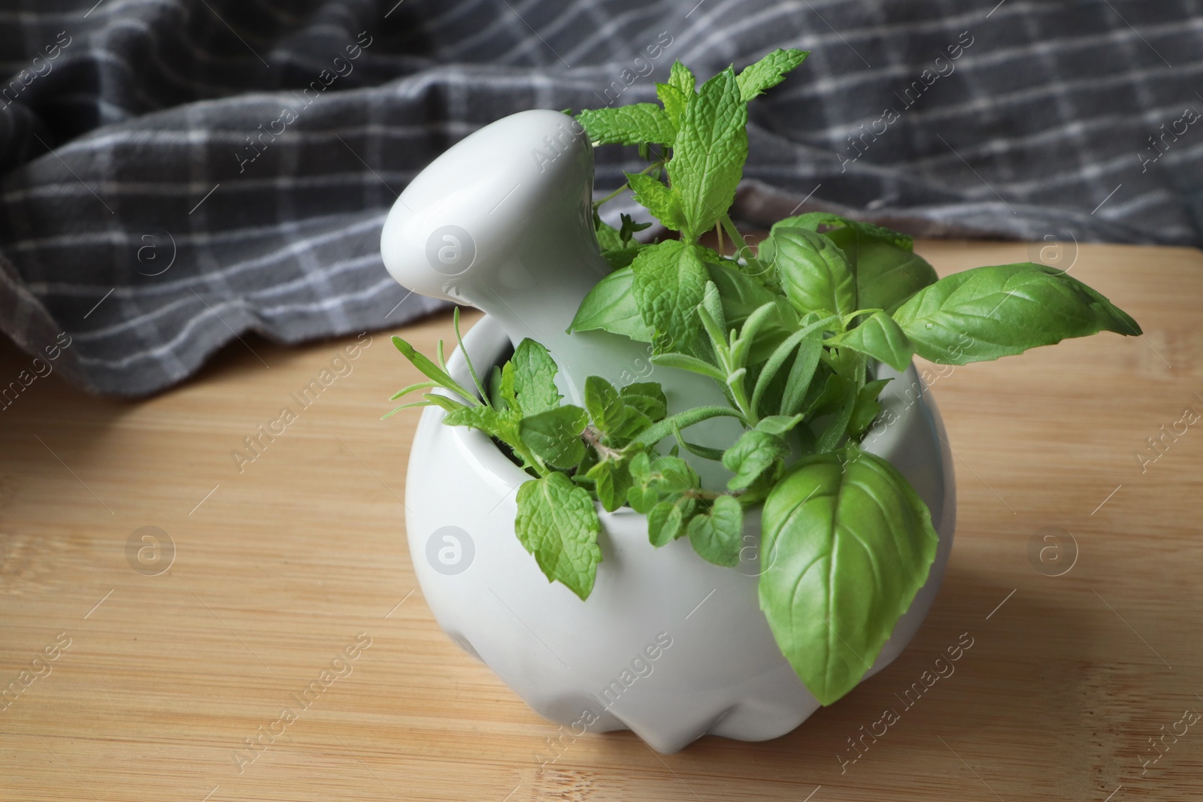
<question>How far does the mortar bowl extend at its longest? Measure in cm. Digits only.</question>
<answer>10.6</answer>
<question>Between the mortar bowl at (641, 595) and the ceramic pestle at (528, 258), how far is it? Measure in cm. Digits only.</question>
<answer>7.4</answer>
